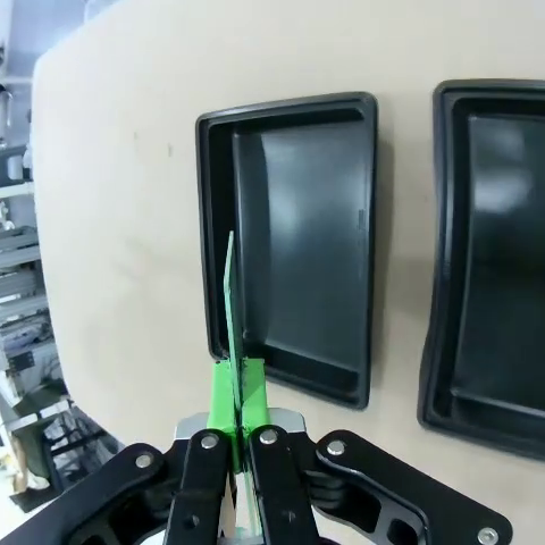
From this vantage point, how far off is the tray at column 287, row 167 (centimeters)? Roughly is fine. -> 27
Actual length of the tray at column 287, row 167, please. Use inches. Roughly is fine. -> 7
